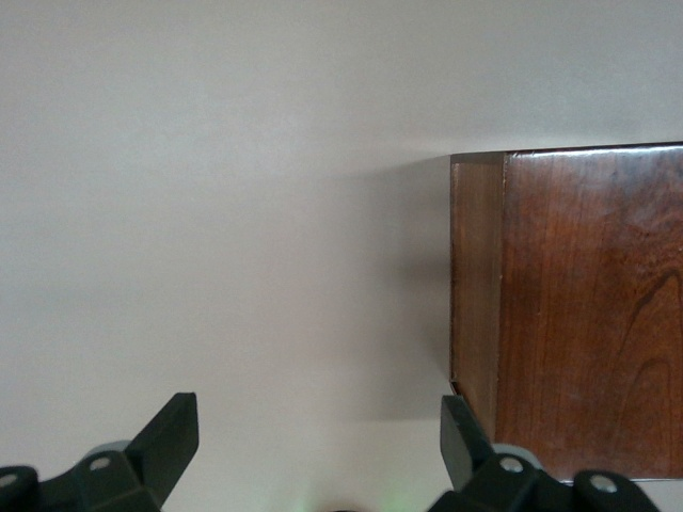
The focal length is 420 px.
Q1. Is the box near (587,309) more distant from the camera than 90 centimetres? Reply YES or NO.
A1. NO

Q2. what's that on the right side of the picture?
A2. it's a boxy piece of glossy reddish-brown wood, maybe a cabinet.

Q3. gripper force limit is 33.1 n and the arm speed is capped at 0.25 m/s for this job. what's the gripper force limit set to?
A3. the gripper force limit is 33.1 n.

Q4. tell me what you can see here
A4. two black gripper fingers poke in at the bottom, with a shiny brown wooden box shape on the right against a plain pale background.

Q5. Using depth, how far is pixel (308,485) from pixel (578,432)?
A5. 45.4 centimetres

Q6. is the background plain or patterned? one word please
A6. plain

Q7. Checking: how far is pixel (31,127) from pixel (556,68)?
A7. 71.5 centimetres

